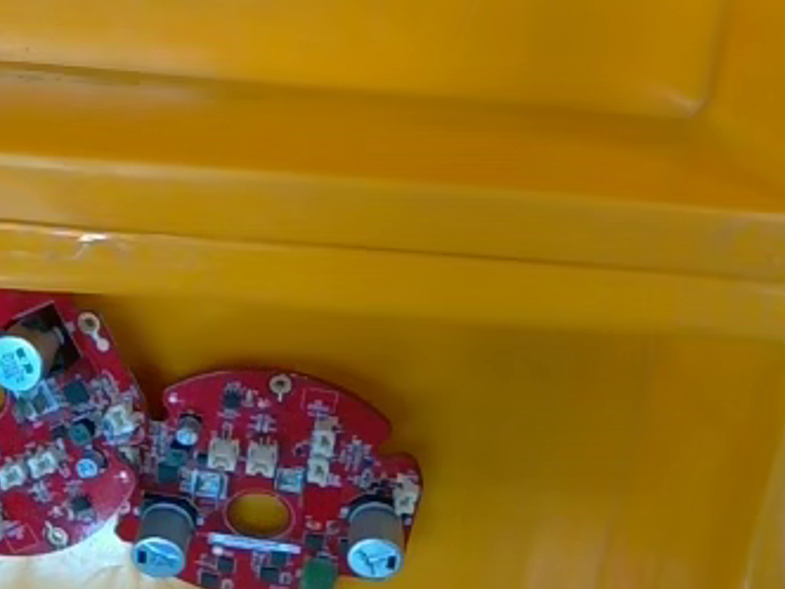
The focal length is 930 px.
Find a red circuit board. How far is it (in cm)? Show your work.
Location: (282, 436)
Opposite edges: (136, 452), (411, 521)
Size in the image = sqrt((411 - 136)^2 + (521 - 452)^2) = 284 px
True size: about 8.4 cm
Depth = focal length * true size / size in the image = 930 * 8.4 / 284 = 27.5 cm
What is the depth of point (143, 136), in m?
0.203
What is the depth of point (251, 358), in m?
0.271
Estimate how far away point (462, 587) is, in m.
0.300
